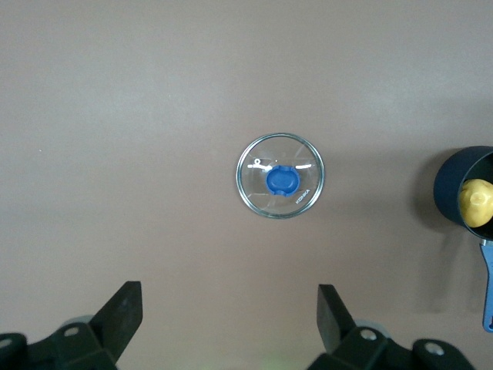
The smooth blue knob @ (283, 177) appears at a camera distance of 0.537 m.
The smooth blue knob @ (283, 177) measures 0.063 m across.
